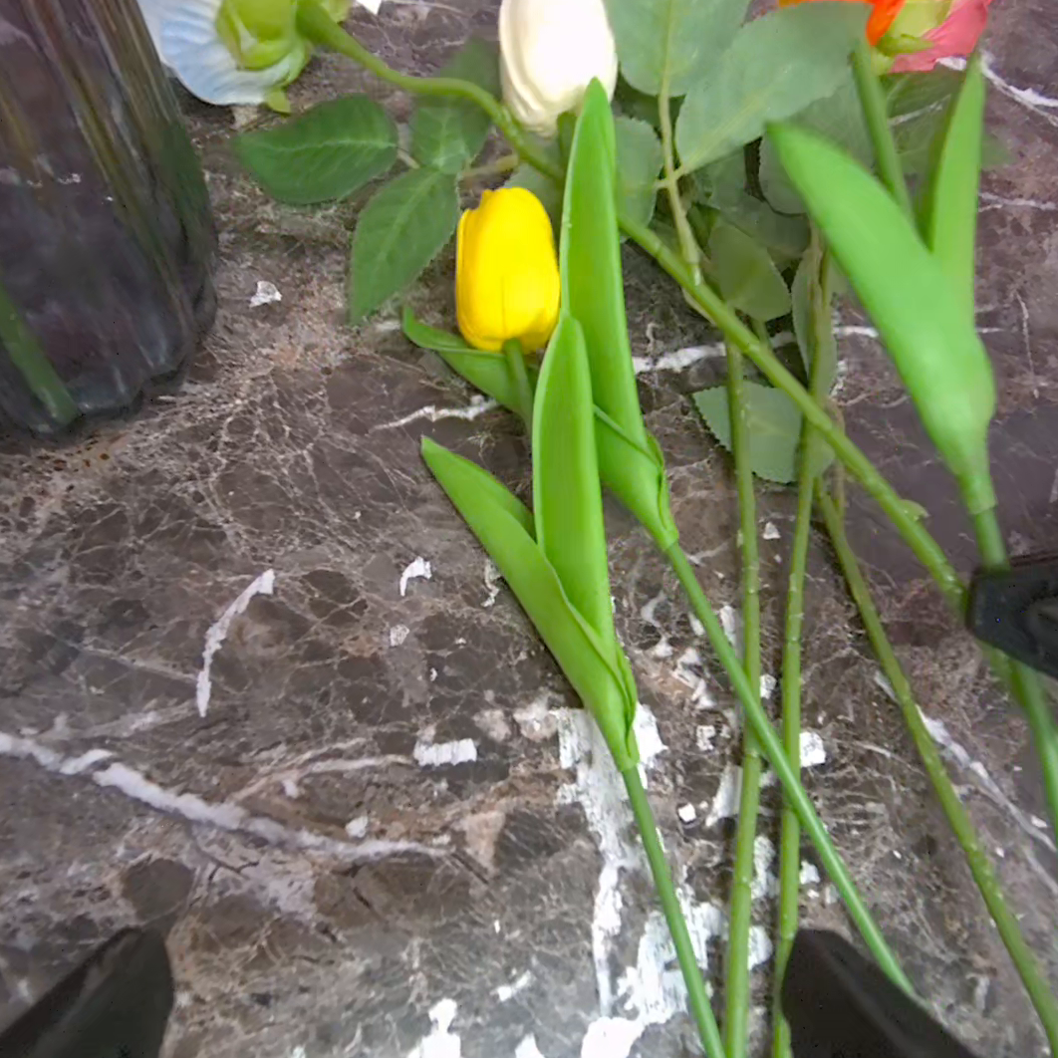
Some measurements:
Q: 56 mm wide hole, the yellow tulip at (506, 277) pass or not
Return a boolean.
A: True
